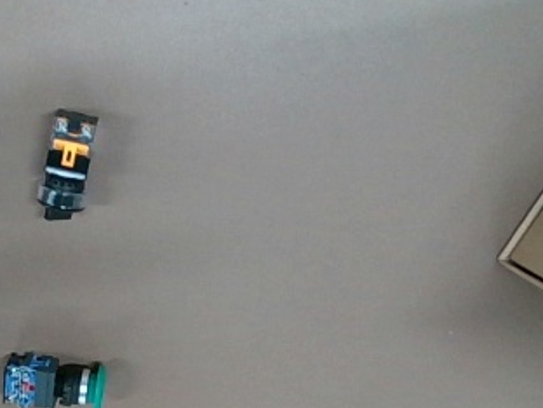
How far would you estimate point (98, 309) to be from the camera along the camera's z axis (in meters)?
0.515

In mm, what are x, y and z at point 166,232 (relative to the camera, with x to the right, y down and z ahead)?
(-81, 22, 512)

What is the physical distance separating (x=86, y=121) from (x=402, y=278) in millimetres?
278

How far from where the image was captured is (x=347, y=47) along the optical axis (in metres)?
0.507

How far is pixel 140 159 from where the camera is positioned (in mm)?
495

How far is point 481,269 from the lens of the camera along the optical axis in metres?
0.570

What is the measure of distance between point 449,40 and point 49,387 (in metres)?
0.392

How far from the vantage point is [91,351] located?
52.2 centimetres

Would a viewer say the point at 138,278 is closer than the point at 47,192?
No

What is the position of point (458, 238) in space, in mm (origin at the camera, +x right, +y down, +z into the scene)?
(146, 29, 559)

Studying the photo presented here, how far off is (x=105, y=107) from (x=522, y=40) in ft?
1.001

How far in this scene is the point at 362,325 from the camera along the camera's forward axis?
0.562 m

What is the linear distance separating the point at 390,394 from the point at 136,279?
0.794 feet

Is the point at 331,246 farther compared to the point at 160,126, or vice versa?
the point at 331,246

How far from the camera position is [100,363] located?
521mm

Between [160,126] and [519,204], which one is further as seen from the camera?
[519,204]

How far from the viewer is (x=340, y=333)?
1.837ft

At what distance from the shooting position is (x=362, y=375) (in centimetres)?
57.4

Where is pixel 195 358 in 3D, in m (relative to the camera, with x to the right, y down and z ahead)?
(-0.062, 0.126, 0.541)

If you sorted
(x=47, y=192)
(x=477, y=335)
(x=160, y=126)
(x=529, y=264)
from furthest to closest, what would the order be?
(x=477, y=335), (x=529, y=264), (x=160, y=126), (x=47, y=192)

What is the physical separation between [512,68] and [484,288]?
17.1cm

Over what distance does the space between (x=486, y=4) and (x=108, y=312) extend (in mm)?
357

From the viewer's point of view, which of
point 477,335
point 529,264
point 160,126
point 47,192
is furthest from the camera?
point 477,335
